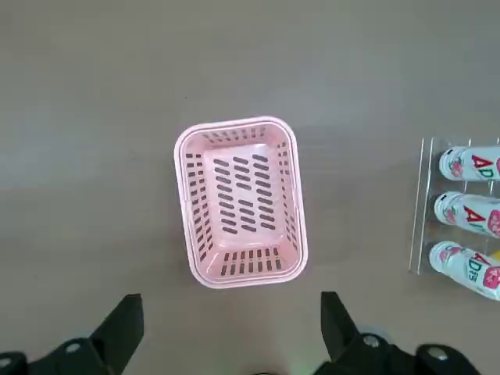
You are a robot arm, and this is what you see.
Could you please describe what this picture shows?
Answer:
A pink plastic basket sits empty on a plain greyish surface, with white bottles in a clear holder at the right and two dark gripper fingers at the bottom.
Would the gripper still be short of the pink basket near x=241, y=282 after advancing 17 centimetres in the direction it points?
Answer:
yes
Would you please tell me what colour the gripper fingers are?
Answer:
The gripper fingers are black.
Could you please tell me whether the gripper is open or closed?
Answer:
The gripper is open.
